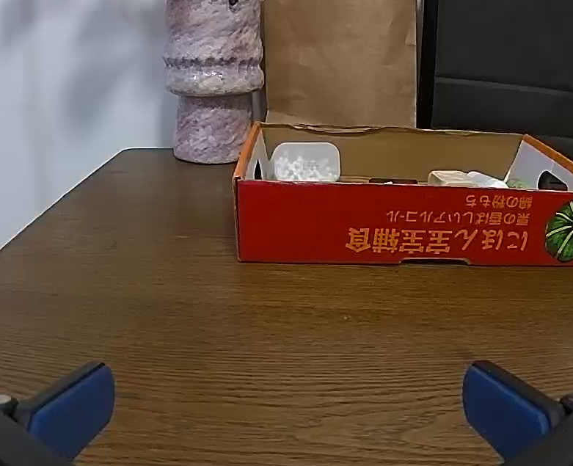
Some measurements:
In this photo, of point column 7, row 115 and point column 171, row 233, the more distant one is point column 7, row 115.
The depth of point column 385, row 53 is 687 mm.
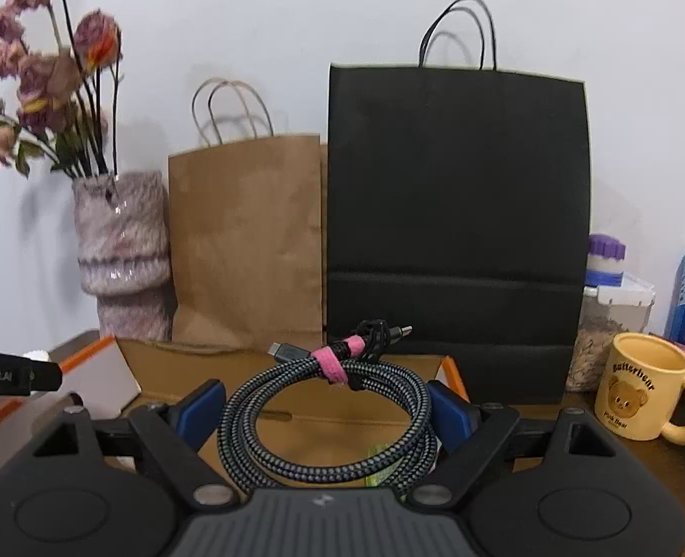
In this photo, of point column 293, row 274 and point column 636, row 391, the more distant one is point column 293, row 274.
The depth of point column 210, row 47 is 415 mm.
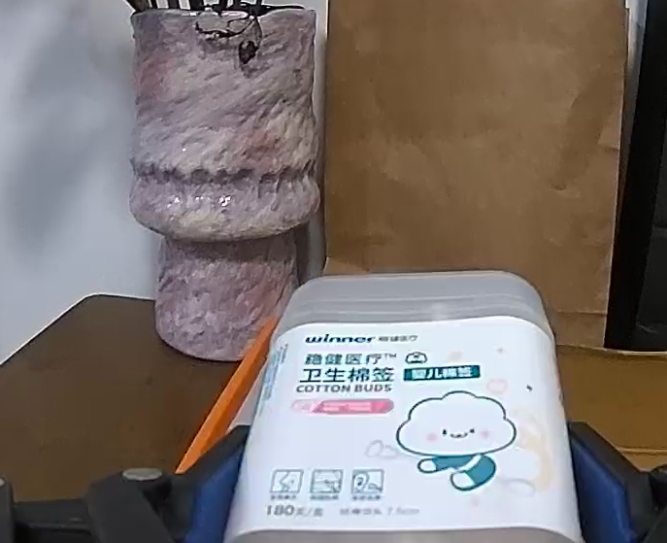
In this photo, of point column 137, row 522 and point column 276, row 239, the more distant one is point column 276, row 239.
The depth of point column 416, row 210 is 489 mm.
